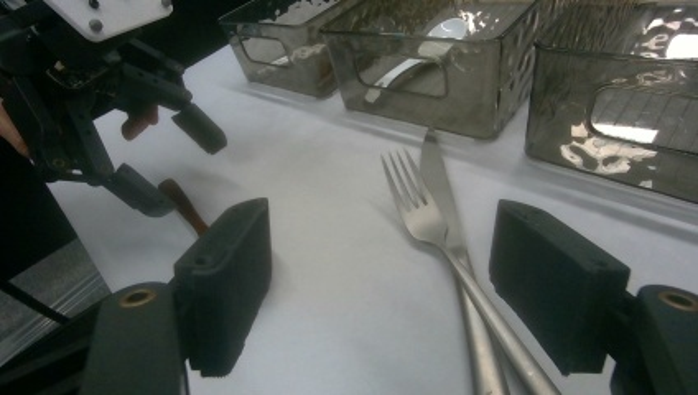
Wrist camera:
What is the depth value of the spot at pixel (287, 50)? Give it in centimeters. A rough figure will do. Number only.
35

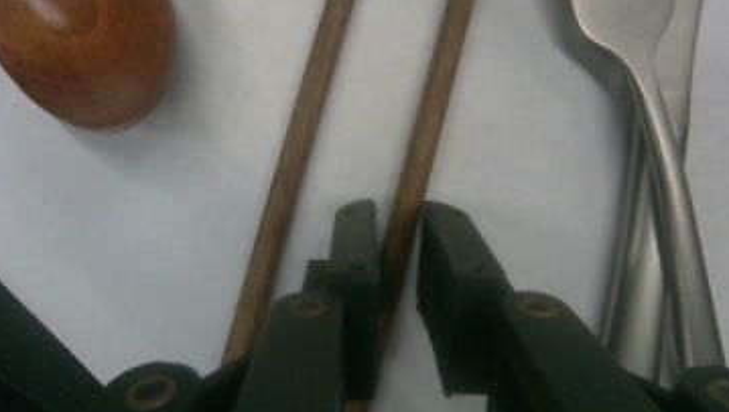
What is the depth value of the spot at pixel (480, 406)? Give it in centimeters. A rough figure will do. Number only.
11

